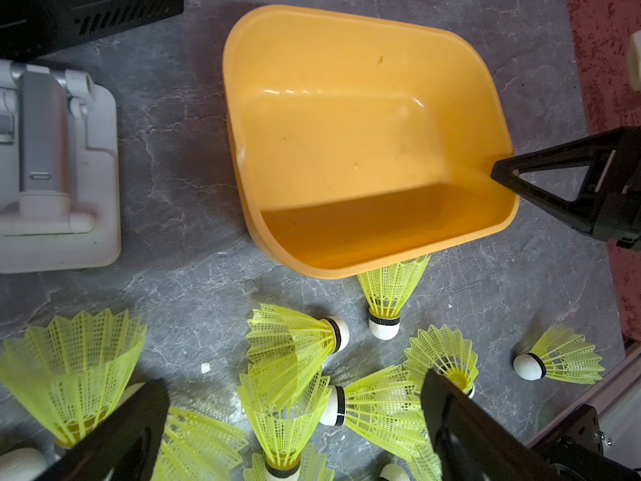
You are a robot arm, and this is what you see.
> Would you be wrong to say the shuttlecock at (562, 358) is in neither the centre nor the right of the picture?
Yes
> Which image half, left or right, should the arm drop a lid in so it shares a side with the shuttlecock?
Right
